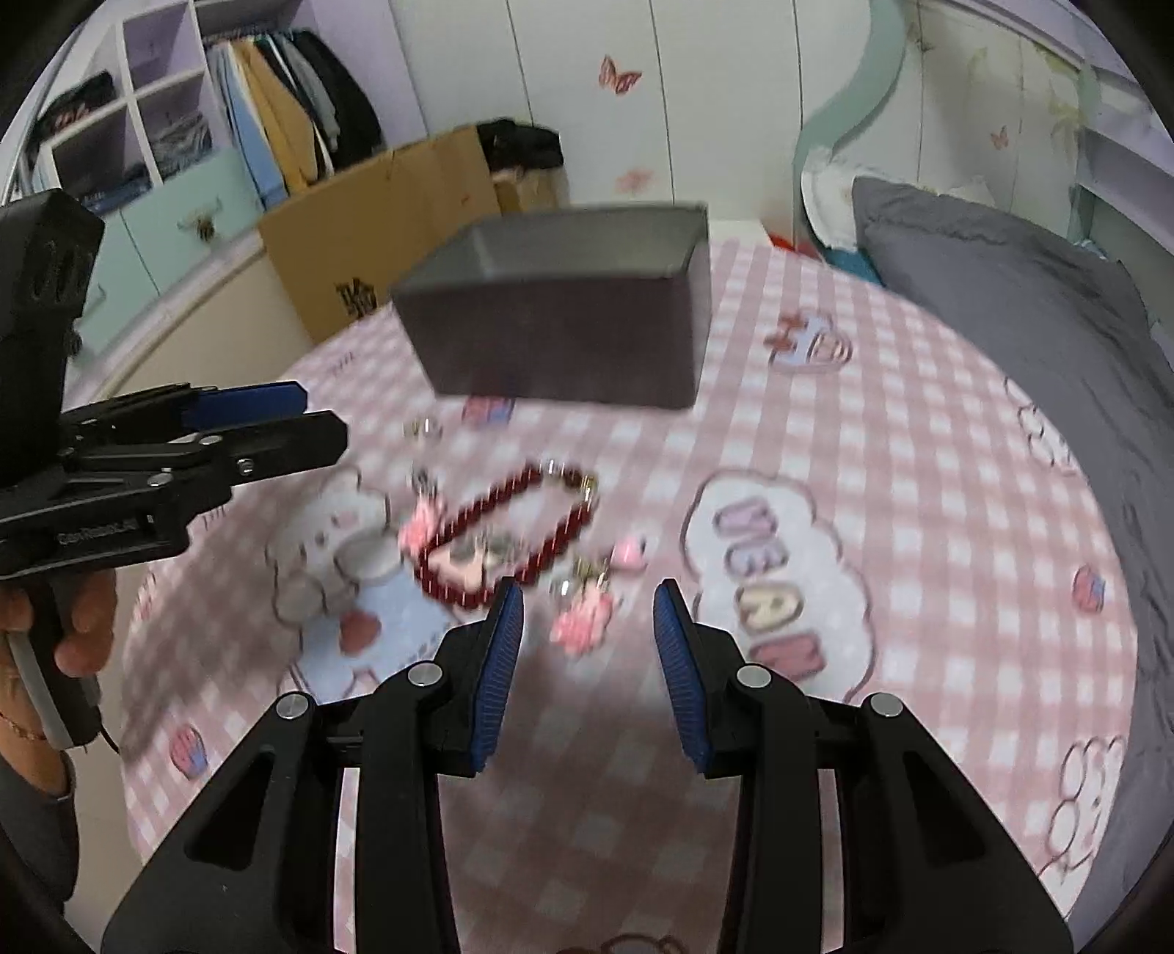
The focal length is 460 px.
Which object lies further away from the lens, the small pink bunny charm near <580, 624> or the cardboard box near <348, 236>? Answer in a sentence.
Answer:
That's the cardboard box.
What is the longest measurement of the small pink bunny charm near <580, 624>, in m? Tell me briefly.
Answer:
0.023 meters end to end.
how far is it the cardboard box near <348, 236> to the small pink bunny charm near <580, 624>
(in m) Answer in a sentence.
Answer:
It's about 0.879 meters.
